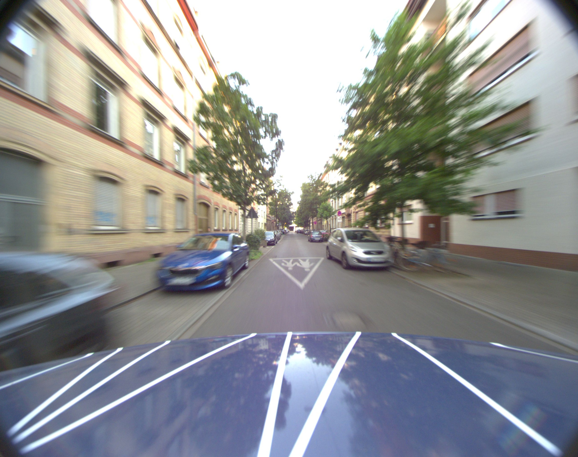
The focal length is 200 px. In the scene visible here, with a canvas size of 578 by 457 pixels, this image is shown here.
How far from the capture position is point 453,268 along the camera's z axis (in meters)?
6.64

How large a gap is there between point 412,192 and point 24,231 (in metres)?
11.0

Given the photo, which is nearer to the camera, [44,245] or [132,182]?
[44,245]

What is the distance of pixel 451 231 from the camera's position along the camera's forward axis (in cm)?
1068

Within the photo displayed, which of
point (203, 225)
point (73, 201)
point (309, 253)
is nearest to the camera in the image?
point (73, 201)

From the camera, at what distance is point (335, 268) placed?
8328 millimetres

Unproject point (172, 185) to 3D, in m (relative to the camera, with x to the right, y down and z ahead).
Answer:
(-6.47, -2.50, 11.15)

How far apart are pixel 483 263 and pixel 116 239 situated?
582 inches

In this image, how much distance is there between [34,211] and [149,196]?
4432 millimetres

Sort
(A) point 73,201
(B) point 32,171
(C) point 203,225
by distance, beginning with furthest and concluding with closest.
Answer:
(C) point 203,225 > (A) point 73,201 > (B) point 32,171

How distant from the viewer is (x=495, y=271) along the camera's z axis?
6.98m

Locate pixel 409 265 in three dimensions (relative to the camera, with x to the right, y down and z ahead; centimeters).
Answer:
(427, 124, 726)

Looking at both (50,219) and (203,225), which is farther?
(203,225)

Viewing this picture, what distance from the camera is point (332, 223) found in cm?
4326

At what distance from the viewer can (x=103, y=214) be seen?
23.9 ft

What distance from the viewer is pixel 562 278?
19.7 feet

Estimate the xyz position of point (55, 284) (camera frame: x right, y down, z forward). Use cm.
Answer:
(-201, 46, 174)

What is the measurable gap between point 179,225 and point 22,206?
21.9 feet

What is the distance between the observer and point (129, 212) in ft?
27.0

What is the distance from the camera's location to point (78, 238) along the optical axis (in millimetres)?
6214

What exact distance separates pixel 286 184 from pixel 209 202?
23.5m

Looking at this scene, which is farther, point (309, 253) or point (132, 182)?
point (309, 253)

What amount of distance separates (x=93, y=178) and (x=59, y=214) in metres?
1.60
